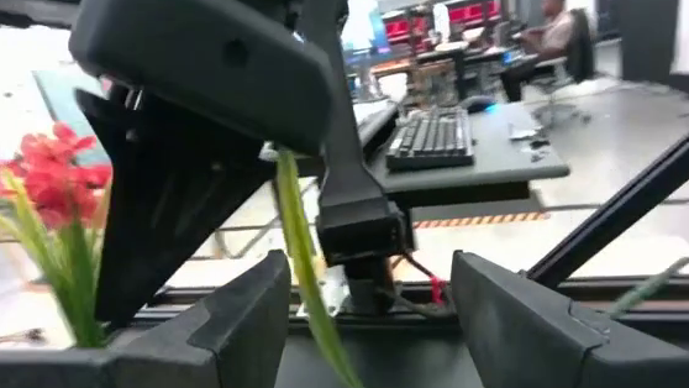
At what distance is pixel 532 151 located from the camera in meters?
0.703

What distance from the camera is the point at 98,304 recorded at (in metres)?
0.132

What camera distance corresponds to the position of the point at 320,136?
0.338 feet

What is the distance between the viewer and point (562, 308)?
0.071m

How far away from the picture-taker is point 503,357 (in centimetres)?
7.9

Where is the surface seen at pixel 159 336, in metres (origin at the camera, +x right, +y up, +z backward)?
(-0.029, -0.022, -0.061)

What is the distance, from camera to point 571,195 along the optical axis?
244.7 cm

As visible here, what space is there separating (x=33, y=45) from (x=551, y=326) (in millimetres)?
5839

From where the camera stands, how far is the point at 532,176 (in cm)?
63.3

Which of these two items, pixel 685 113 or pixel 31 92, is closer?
pixel 685 113

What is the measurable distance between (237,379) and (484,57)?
3.735m

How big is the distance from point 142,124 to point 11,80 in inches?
224.30

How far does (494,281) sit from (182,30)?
84 mm

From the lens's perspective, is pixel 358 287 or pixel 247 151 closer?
pixel 247 151

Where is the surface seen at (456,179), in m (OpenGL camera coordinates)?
(0.185, 0.023, -0.667)

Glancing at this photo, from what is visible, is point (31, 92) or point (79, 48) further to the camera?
point (31, 92)

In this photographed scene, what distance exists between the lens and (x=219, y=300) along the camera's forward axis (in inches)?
2.90
